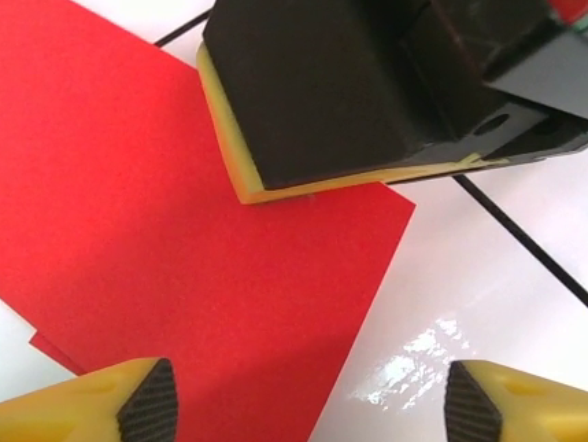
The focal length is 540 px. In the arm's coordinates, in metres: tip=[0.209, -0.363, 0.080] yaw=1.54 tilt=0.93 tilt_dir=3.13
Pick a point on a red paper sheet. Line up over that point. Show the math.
Red paper sheet: pixel (45, 146)
Going straight down, the gripper lands at: (315, 414)
Offset right in the picture ≈ -0.097 m
Offset up in the picture ≈ 0.090 m
Picture right, in the arm's axes = (cos(yaw), sin(yaw)) = (cos(1.54), sin(1.54)) = (0.031, 1.000)
Picture up, in the arm's axes = (-sin(yaw), cos(yaw)) = (-1.000, 0.031)
Move = offset right × picture right + offset up × picture up = -0.097 × (0.031, 1.000) + 0.090 × (-1.000, 0.031) = (-0.093, -0.094) m
New position = tip + move = (0.209, -0.363) + (-0.093, -0.094) = (0.116, -0.457) m
Distance to move = √((-0.093)² + (-0.094)²) = 0.132 m
Lined up already (within 0.02 m)? 0.132 ≥ 0.02, so no
